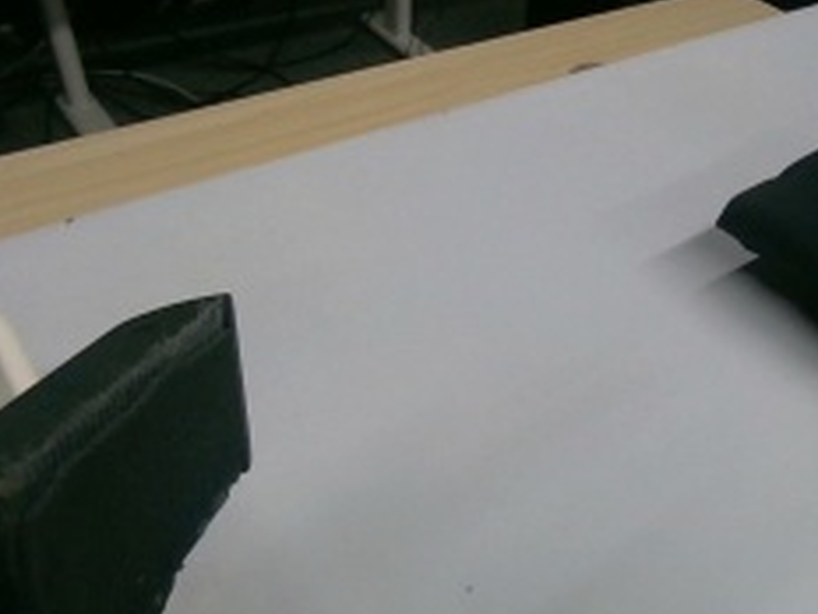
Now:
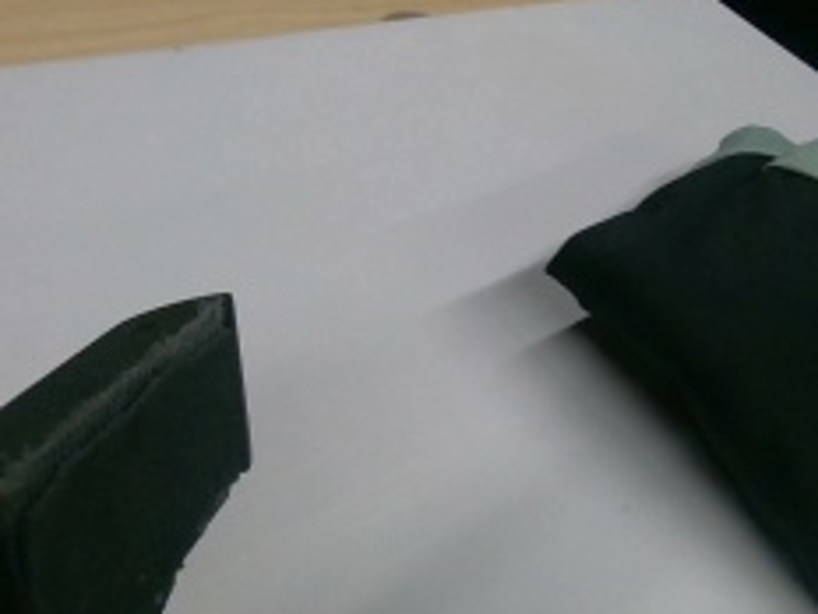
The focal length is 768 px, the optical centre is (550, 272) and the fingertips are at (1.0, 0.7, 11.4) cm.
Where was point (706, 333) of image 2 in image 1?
out of view
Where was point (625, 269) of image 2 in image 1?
[776, 217]
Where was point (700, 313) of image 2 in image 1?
out of view
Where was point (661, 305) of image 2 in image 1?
[802, 236]
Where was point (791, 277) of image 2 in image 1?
out of view
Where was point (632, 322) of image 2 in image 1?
[785, 252]
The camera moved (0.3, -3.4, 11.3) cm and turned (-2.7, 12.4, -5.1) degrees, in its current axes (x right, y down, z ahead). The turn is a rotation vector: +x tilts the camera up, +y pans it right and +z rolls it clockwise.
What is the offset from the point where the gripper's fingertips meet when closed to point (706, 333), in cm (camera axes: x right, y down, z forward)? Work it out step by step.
In image 1: out of view, so can't triangulate
Depth ≈ 22.4 cm
Right of the camera = (x − centre x) × depth ÷ focal length = (706 − 550) × 22.4 ÷ 768 = 4.5 cm
Down from the camera = (y − centre y) × depth ÷ focal length = (333 − 272) × 22.4 ÷ 768 = 1.8 cm
Offset = (right, down, depth) − fingertips = (4.5, 1.8, 22.4) − (1.0, 0.7, 11.4) = (3.5, 1.1, 11.0) cm
Between the fingers? no
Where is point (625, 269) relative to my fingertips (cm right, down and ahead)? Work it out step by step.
In image 1: (776, 217)
Lens distortion: small
Without the rotation = (776, 217) rotated by (2.7, -12.4, 5.1) degrees = (610, 196)
Shift in y = 196 − 269 = -73 px
Pixels from centre = 196 − 272 = -76 px
Depth = (focal length × move down − pixels from centre × move ahead) ÷ shift = (768 × (-3.4) − (-76) × 11.3) ÷ (-73) = (-2611.2 − (-858.8)) ÷ (-73) = -1752.4 ÷ (-73) = 24.0 cm
Right of the camera = (x − centre x) × depth ÷ focal length = (625 − 550) × 24.0 ÷ 768 = 2.3 cm
Down from the camera = (y − centre y) × depth ÷ focal length = (269 − 272) × 24.0 ÷ 768 = -0.1 cm
Offset = (right, down, depth) − fingertips = (2.3, -0.1, 24.0) − (1.0, 0.7, 11.4) = (1.3, -0.8, 12.6) cm
Between the fingers? no
